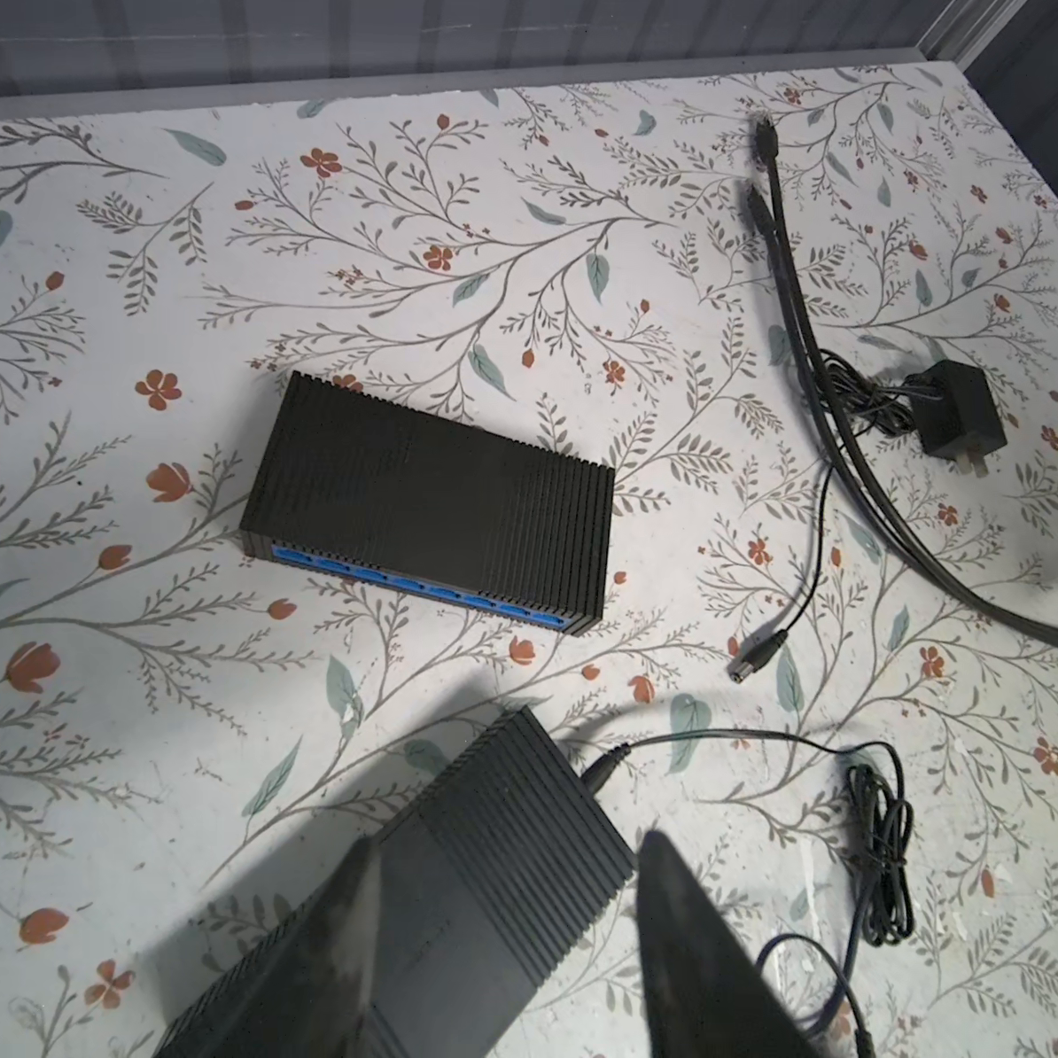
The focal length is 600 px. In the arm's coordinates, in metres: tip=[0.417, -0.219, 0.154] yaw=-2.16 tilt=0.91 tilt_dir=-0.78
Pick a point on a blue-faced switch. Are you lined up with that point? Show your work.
Blue-faced switch: pixel (431, 505)
Where the gripper would land if lowered vertically: (419, 844)
Gap right in the image ≈ -0.002 m
Gap up in the image ≈ 0.111 m
Image right, in the arm's axes = (cos(yaw), sin(yaw)) = (cos(-2.16), sin(-2.16)) = (-0.556, -0.831)
Image up, in the arm's axes = (-sin(yaw), cos(yaw)) = (0.831, -0.556)
Move = gap right × image right + gap up × image up = -0.002 × (-0.556, -0.831) + 0.111 × (0.831, -0.556) = (0.093, -0.060) m
Goal = tip + move = (0.417, -0.219) + (0.093, -0.060) = (0.510, -0.279) m
Length of the move = √(0.093² + (-0.060)²) = 0.111 m
Lined up (within 0.02 m)? 0.111 ≥ 0.02, so no
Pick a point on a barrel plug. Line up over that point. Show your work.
Barrel plug: pixel (757, 653)
Where the gripper would land if lowered vertically: (419, 844)
Gap right in the image ≈ 0.154 m
Gap up in the image ≈ 0.070 m
Image right, in the arm's axes = (cos(yaw), sin(yaw)) = (cos(-2.16), sin(-2.16)) = (-0.556, -0.831)
Image up, in the arm's axes = (-sin(yaw), cos(yaw)) = (0.831, -0.556)
Move = gap right × image right + gap up × image up = 0.154 × (-0.556, -0.831) + 0.070 × (0.831, -0.556) = (-0.027, -0.167) m
Goal = tip + move = (0.417, -0.219) + (-0.027, -0.167) = (0.390, -0.386) m
Length of the move = √((-0.027)² + (-0.167)²) = 0.169 m
Lined up already (within 0.02 m)? 0.169 ≥ 0.02, so no
